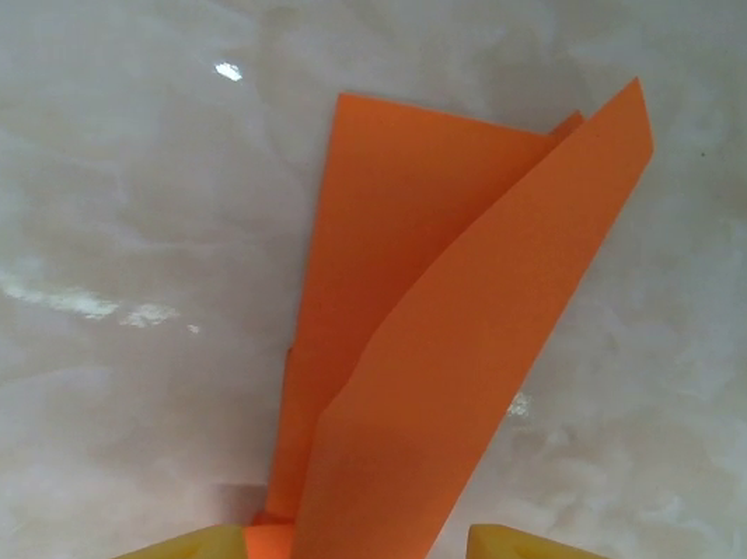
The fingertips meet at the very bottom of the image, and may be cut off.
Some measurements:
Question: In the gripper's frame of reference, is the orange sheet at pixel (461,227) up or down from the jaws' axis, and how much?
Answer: up by 4.0 centimeters

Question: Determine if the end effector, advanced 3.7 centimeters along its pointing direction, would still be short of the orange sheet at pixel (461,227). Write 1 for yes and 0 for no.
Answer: 1

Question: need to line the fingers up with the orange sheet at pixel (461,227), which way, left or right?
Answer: right

